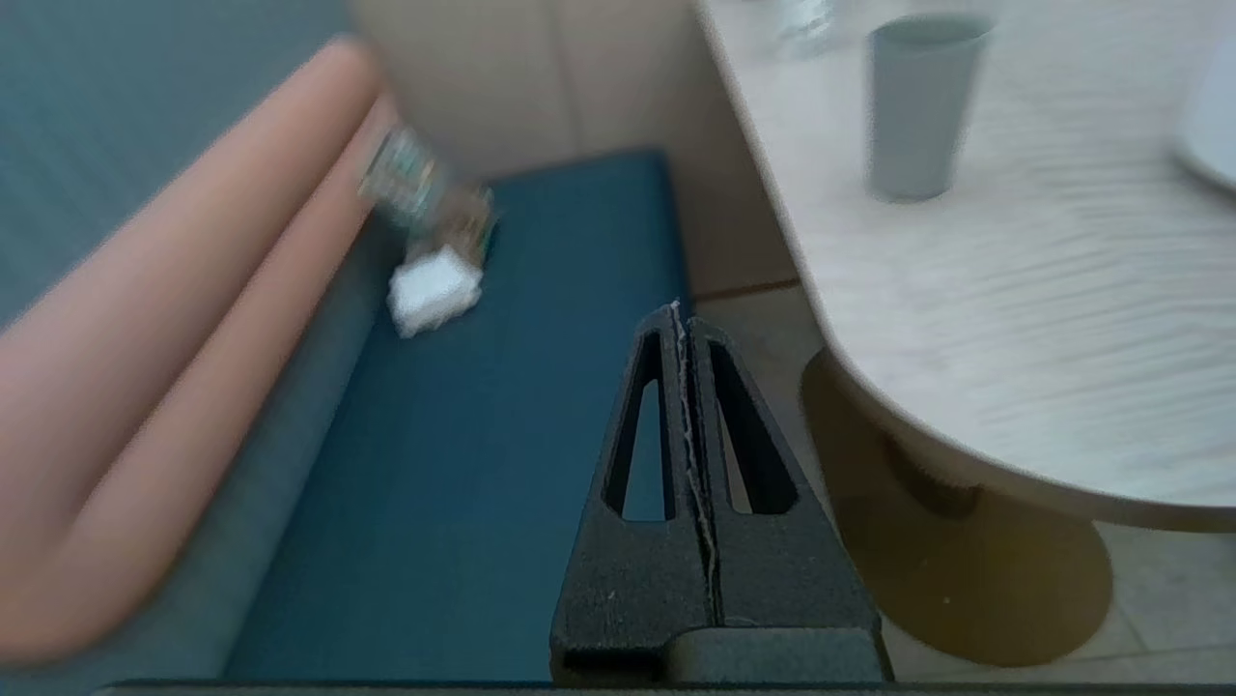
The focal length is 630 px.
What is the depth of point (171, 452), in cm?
54.0
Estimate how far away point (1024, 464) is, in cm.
28.8
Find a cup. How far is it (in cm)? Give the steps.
Pixel: (917, 107)
Edges: (869, 106), (967, 108)
Span in the image = sqrt((967 - 869)^2 + (108 - 106)^2) = 98 px
True span ≈ 6.4 cm
Depth = focal length * true span / span in the image = 630 * 6.4 / 98 = 41.1 cm
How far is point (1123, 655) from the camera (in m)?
0.891
